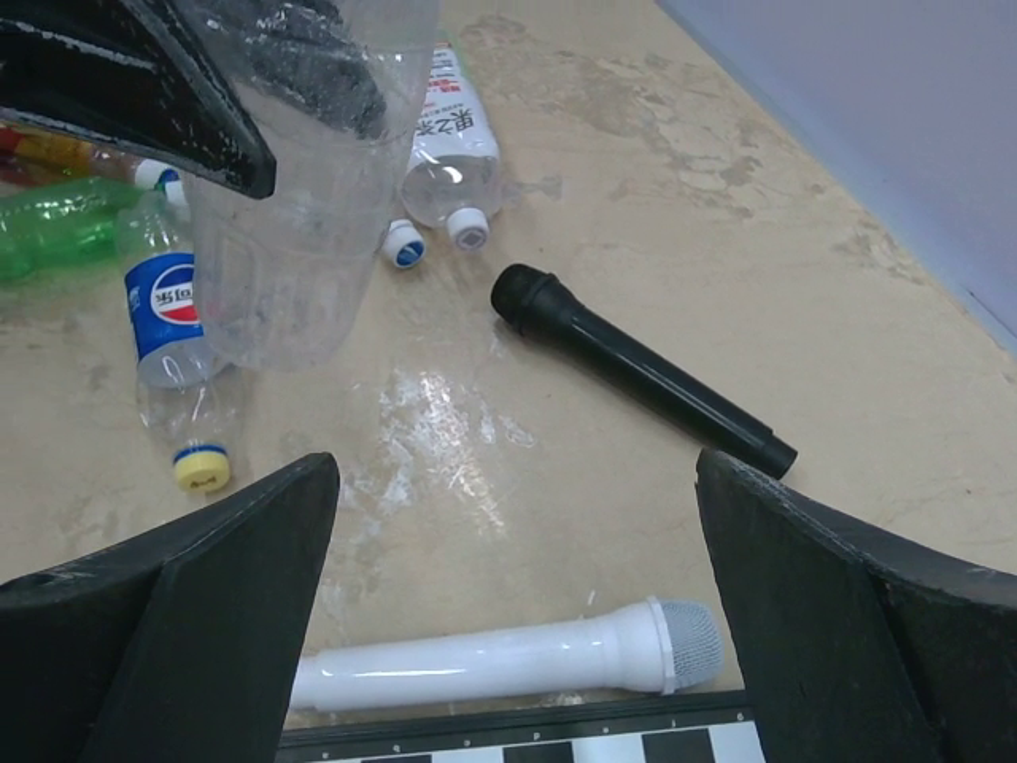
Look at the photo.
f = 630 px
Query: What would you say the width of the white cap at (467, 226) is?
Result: 0.030 metres.
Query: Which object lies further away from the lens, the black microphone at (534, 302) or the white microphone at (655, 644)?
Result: The black microphone.
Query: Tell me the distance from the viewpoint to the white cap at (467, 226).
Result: 0.455 metres.
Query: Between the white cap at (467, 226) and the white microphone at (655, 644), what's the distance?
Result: 0.304 metres.
